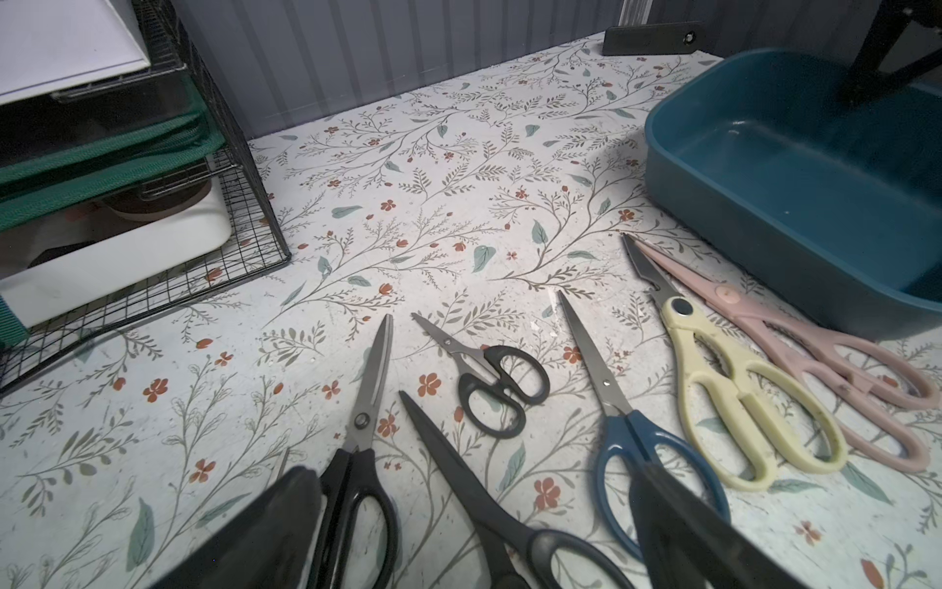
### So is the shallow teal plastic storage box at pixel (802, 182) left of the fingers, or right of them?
right

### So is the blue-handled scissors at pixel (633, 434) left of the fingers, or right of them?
right

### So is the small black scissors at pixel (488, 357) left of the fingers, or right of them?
right

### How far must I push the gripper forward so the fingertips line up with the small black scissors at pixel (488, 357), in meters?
0.129 meters

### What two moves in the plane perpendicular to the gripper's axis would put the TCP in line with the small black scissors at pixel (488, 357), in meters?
0.013 meters right / 0.056 meters down

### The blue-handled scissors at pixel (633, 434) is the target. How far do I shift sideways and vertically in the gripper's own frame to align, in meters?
0.097 meters right / 0.071 meters down

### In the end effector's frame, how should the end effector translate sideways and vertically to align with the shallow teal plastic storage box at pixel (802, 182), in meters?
0.320 meters right / 0.034 meters up

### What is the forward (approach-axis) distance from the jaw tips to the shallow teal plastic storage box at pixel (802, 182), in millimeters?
265 millimeters

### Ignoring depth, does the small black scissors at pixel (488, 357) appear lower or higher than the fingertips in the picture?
higher

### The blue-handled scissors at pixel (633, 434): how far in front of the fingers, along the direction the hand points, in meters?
0.077 meters

